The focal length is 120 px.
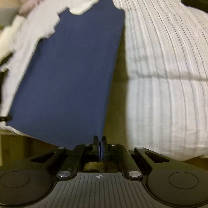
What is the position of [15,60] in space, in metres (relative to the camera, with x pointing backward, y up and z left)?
(-0.723, 0.352, 0.685)

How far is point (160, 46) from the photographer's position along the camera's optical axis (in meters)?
0.315

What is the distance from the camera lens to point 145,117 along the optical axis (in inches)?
12.15

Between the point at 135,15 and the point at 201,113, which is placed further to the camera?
the point at 135,15

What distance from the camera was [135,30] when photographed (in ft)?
1.190

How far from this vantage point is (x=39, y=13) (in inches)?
33.01

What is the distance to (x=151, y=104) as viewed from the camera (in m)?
0.308

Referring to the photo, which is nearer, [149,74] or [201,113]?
[201,113]

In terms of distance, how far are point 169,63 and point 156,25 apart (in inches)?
6.32

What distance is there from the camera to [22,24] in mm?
1030

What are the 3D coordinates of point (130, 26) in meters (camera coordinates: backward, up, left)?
(-0.375, 0.286, -0.101)

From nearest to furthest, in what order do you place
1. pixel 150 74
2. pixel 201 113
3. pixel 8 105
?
pixel 201 113, pixel 150 74, pixel 8 105

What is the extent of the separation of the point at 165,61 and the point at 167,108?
0.136 meters

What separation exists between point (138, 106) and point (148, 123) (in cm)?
5.5

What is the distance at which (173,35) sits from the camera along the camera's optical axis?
0.299 metres

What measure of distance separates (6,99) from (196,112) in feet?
3.320

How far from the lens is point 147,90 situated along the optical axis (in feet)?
1.047
